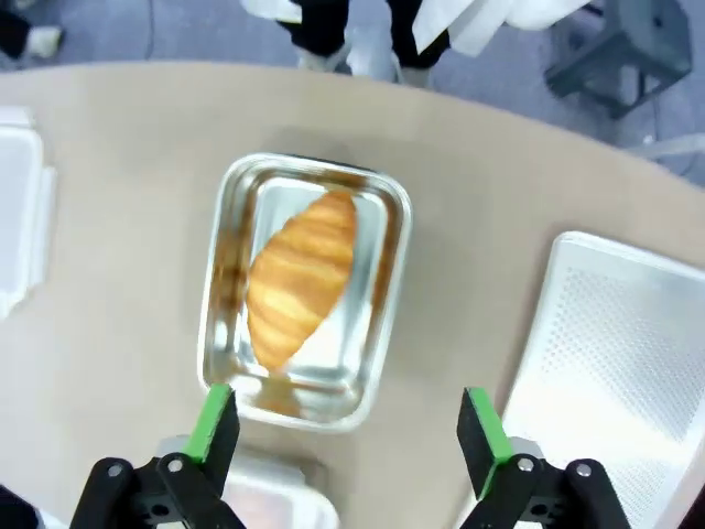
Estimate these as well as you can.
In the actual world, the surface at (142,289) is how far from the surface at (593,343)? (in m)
0.408 m
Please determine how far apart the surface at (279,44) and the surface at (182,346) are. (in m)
1.130 m
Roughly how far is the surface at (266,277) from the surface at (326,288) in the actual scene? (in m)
0.043 m
